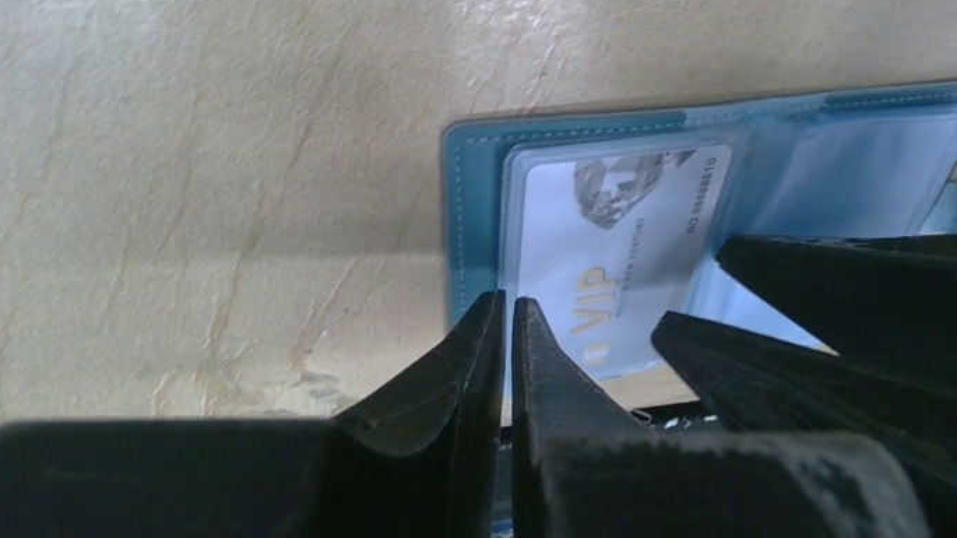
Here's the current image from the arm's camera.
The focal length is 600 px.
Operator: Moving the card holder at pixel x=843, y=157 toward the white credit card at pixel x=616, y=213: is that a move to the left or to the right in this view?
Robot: Left.
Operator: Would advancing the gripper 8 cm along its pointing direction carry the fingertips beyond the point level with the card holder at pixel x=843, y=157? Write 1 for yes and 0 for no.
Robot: 1
